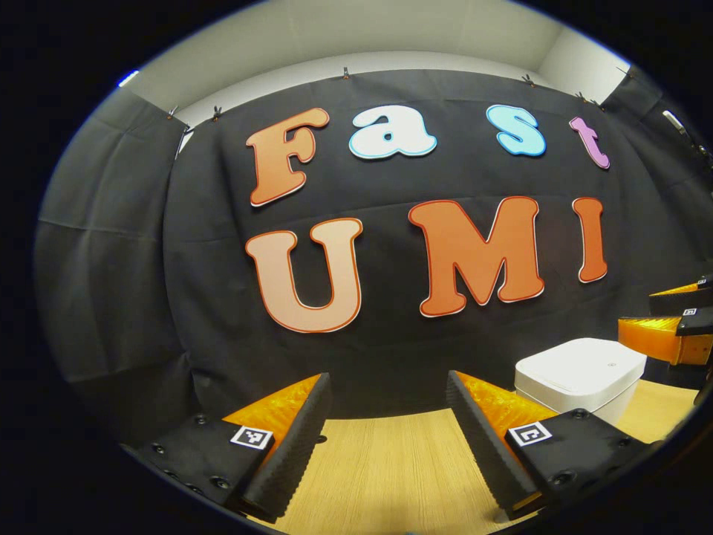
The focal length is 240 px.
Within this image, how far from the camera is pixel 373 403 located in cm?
59.3

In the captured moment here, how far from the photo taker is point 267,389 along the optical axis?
593 millimetres

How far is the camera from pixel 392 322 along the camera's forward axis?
0.56m

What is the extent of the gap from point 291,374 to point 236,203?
0.58 m

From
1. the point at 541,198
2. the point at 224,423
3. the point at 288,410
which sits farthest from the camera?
the point at 541,198

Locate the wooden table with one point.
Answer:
[389, 461]

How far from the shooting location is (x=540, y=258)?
1.544ft

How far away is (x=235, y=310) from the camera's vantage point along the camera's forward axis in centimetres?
60.9

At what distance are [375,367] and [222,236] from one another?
0.60m

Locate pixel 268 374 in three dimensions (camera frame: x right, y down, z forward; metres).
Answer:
(-0.268, 0.351, 0.604)

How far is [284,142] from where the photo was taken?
58.4cm

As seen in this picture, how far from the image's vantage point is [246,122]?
0.61 meters

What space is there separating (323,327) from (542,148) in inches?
33.20

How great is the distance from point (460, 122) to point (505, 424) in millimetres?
738

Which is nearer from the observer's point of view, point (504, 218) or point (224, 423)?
point (224, 423)

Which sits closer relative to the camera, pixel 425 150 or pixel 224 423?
pixel 224 423

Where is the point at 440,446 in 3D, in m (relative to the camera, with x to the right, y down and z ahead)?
(0.198, 0.520, 0.415)

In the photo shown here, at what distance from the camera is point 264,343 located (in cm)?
61.8
